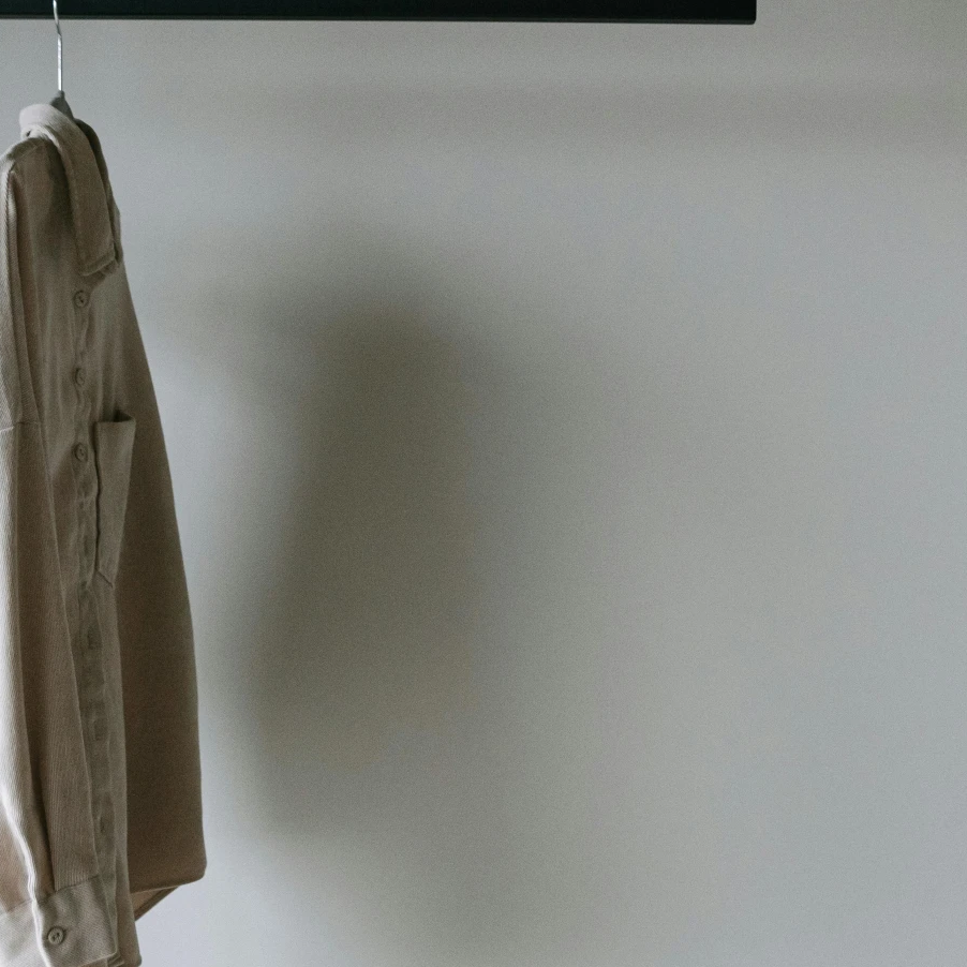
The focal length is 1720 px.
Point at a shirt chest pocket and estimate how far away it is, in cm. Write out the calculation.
Position in the image: (114, 488)
Endpoints: (108, 579), (116, 420)
Size in pixels = √((116 - 108)² + (579 - 420)²) = 159 px
Physical size ≈ 12.9 cm
Depth = focal length · physical size / size in pixels = 1720 · 12.9 / 159 = 139.5 cm
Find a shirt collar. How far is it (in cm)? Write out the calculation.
Position in the image: (80, 186)
Endpoints: (50, 105), (108, 264)
Size in pixels = √((108 - 50)² + (264 - 105)²) = 169 px
Physical size ≈ 13.3 cm
Depth = focal length · physical size / size in pixels = 1720 · 13.3 / 169 = 135.4 cm
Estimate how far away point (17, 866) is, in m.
1.234
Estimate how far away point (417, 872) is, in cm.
164.8
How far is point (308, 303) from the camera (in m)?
1.630
